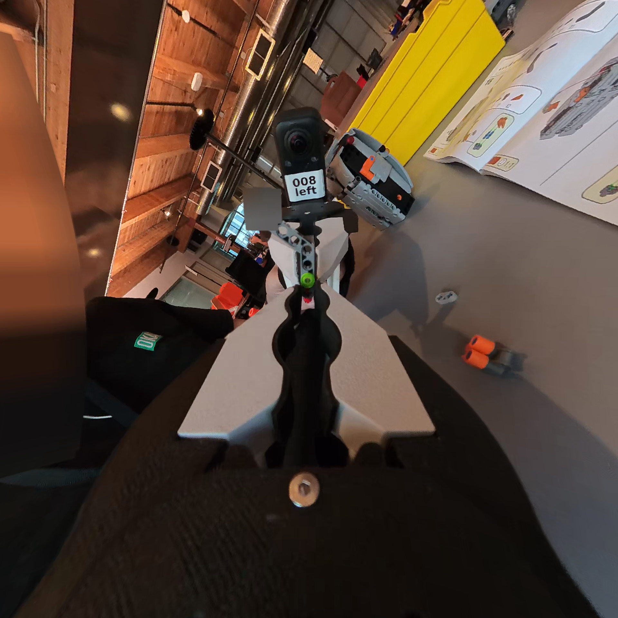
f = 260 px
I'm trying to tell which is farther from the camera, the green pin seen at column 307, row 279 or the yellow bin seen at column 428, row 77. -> The yellow bin
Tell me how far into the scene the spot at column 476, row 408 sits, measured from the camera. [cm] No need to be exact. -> 13 cm
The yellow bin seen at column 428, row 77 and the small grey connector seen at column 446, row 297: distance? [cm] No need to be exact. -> 37 cm
